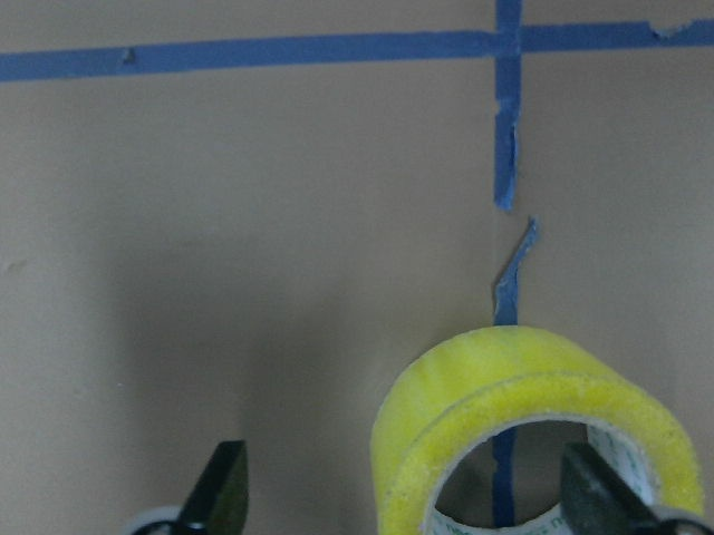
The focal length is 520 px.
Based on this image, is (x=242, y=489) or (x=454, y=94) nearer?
(x=242, y=489)

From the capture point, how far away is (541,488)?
0.745 ft

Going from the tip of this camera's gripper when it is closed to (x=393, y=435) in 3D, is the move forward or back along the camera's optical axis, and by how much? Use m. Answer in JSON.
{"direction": "forward", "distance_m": 0.028}

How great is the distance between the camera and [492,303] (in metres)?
0.211

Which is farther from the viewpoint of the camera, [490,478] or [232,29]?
[490,478]

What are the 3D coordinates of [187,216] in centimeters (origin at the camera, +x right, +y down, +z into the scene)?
(-6.6, -2.0, 19.8)

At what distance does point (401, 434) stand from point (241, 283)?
8.3 centimetres

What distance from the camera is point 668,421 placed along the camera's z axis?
0.172 m

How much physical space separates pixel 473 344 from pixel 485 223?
1.89 inches

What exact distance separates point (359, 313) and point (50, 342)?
0.123 meters

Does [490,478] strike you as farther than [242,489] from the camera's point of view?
Yes

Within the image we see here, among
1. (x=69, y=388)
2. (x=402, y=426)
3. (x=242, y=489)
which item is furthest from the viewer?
(x=69, y=388)

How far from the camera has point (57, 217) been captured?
19.5 centimetres

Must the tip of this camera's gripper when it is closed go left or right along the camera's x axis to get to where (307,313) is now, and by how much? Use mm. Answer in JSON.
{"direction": "left", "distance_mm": 33}

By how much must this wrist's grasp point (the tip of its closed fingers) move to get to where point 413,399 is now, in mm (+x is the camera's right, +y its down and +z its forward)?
(7, -10, 30)

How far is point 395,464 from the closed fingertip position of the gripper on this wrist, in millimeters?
16

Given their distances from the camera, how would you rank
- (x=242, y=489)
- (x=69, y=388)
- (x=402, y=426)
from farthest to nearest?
1. (x=69, y=388)
2. (x=402, y=426)
3. (x=242, y=489)

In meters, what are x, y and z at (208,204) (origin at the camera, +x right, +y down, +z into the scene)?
(-0.058, -0.025, 0.197)

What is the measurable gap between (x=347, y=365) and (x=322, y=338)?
1.5cm

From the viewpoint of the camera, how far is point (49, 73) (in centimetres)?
18.6

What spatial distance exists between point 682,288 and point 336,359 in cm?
14.6

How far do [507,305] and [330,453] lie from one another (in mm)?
96

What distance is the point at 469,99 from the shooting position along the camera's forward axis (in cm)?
19.5

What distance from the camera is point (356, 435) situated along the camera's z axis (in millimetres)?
218

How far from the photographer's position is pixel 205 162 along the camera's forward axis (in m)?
0.194

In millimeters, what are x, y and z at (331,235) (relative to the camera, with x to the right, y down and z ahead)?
(-11, -13, 202)

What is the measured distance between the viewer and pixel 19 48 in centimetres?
18.4
